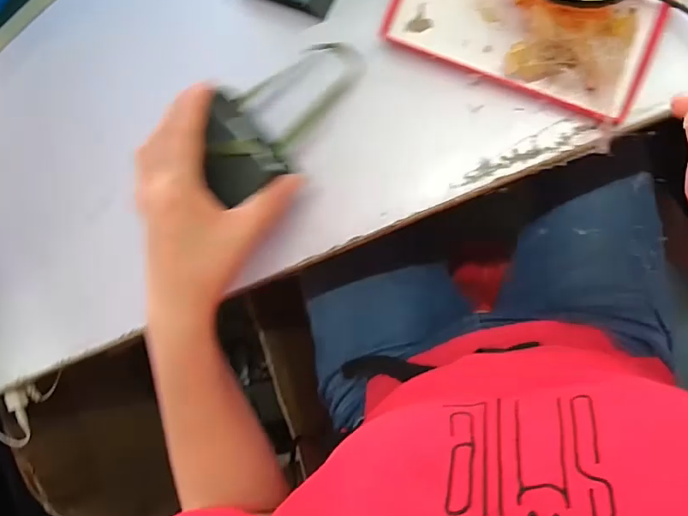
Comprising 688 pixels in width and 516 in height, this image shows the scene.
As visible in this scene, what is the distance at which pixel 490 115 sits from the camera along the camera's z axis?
364mm

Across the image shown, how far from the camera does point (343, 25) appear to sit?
394 millimetres

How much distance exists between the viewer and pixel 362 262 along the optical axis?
0.585m

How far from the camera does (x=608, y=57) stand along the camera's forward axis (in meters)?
0.302

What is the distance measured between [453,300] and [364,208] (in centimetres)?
21.0

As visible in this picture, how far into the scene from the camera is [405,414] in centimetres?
29.9

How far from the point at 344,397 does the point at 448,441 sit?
27.9cm

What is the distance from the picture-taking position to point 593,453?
0.744 feet

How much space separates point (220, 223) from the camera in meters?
0.339

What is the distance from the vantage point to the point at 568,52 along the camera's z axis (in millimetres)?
310

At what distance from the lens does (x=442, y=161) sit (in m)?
0.376

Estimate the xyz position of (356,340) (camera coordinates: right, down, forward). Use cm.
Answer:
(1.0, 8.4, 53.3)

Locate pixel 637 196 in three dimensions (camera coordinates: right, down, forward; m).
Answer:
(0.302, -0.061, 0.483)

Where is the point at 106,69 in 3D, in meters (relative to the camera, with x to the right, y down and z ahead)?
(-0.245, -0.170, 0.459)
